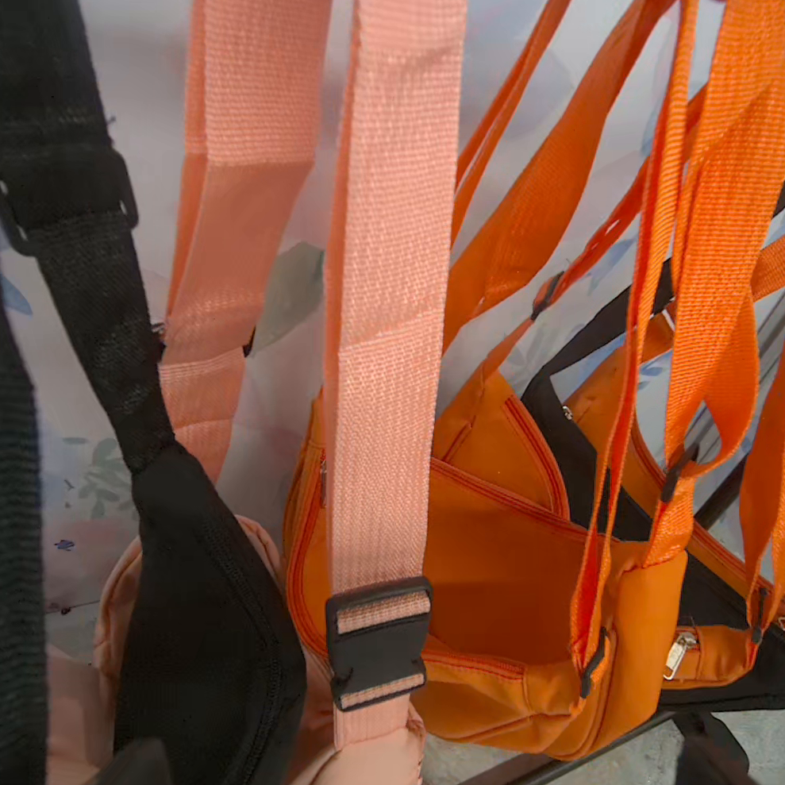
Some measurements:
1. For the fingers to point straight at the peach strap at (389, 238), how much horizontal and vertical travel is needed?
Lining up the fingers on the peach strap at (389, 238) means moving them 8 mm left and 74 mm up.
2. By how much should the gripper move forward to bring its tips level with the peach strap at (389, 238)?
For the fingertips to be even with the peach strap at (389, 238), the arm must advance 73 mm.
